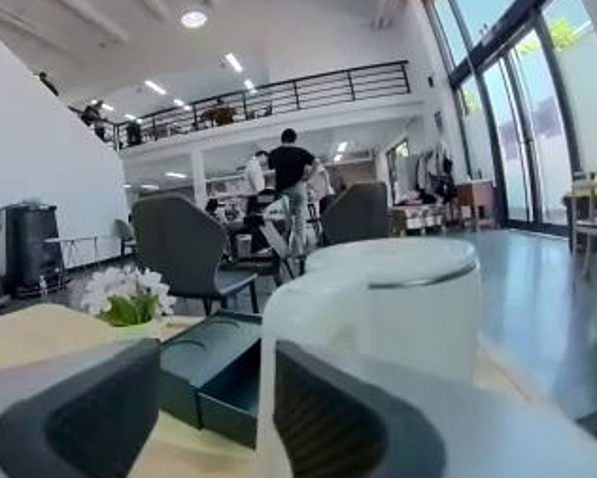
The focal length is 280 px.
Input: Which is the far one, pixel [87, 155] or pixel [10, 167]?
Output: pixel [87, 155]
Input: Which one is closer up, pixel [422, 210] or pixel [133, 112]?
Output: pixel [422, 210]
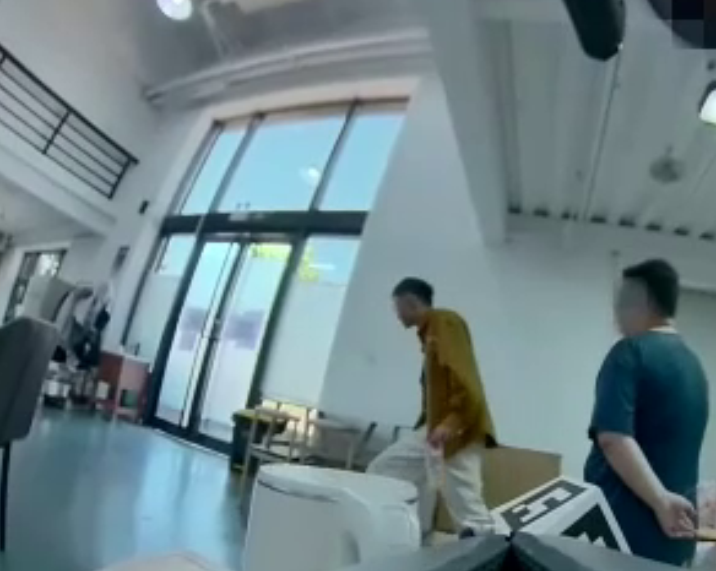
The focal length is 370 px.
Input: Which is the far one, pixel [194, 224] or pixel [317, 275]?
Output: pixel [194, 224]
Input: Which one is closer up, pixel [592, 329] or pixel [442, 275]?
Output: pixel [592, 329]
